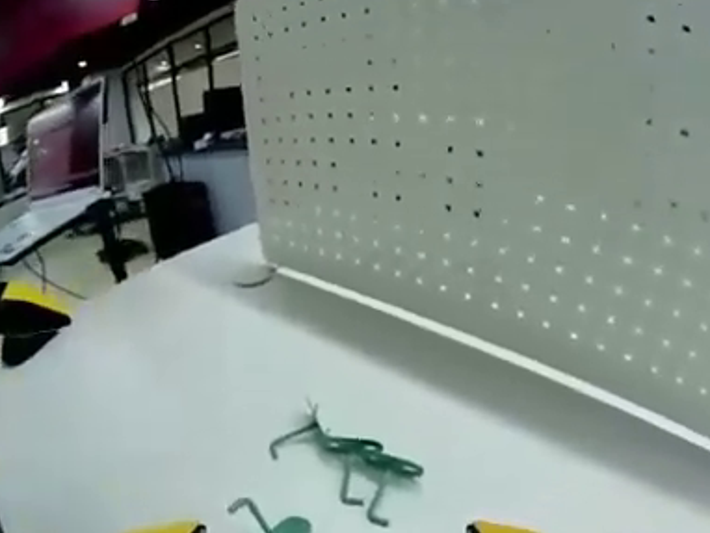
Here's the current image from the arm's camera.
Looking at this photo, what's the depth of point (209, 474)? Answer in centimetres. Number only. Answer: 22.8
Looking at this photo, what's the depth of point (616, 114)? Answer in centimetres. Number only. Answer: 21.0
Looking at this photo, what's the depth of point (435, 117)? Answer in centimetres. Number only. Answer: 30.4
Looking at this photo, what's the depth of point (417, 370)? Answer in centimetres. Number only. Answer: 32.8
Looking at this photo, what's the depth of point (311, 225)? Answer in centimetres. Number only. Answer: 44.6
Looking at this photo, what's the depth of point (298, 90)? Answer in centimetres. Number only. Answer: 38.2
